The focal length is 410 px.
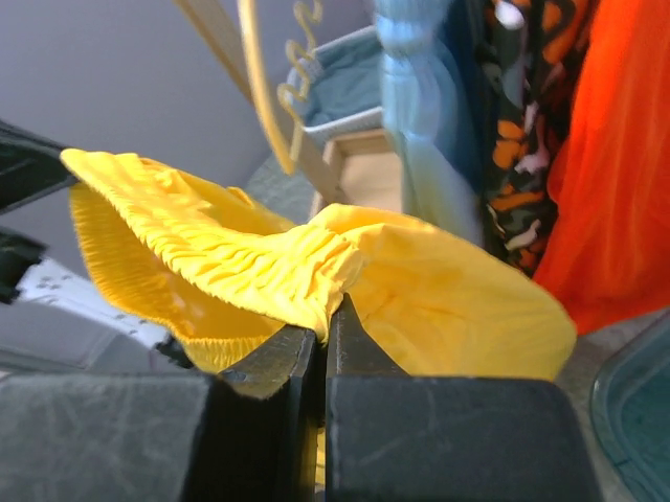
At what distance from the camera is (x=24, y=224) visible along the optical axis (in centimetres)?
66.3

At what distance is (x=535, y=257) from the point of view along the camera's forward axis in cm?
40.2

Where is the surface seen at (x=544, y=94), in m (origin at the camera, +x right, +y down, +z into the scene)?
(0.127, -0.098, 0.258)

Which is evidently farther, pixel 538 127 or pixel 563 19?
pixel 538 127

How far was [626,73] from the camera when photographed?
0.744 feet

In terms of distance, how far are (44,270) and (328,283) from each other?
57.5 centimetres

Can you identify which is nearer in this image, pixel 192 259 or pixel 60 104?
pixel 192 259

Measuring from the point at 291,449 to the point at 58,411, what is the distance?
34mm

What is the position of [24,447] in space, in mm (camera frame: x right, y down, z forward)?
(-24, 15, 30)

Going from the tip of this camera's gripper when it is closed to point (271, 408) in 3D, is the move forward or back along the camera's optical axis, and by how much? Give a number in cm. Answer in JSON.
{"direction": "back", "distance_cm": 10.4}

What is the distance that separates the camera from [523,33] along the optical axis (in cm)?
23.2

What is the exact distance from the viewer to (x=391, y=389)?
3.3 centimetres

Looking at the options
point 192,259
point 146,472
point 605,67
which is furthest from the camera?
point 605,67

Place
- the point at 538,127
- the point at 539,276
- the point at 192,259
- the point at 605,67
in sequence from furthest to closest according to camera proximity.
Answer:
the point at 539,276 > the point at 538,127 > the point at 605,67 > the point at 192,259

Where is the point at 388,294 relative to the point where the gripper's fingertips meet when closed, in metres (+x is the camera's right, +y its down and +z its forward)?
(0.025, 0.002, 0.033)

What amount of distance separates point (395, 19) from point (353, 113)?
1.997ft

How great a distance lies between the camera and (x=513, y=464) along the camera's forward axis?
1.16 inches

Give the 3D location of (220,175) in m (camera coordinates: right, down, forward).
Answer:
(-0.264, -0.158, 0.880)

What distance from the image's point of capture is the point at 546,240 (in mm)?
372

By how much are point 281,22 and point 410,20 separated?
707 millimetres

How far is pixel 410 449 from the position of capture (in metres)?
0.030

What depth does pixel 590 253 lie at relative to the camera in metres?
0.356

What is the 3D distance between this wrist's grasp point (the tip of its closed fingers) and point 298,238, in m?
0.026

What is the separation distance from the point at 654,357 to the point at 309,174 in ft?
1.731

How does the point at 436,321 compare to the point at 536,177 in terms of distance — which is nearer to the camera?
the point at 436,321

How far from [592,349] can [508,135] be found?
37.8 centimetres

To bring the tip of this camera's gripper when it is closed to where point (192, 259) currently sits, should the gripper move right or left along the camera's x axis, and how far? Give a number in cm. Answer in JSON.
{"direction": "left", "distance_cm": 5.0}
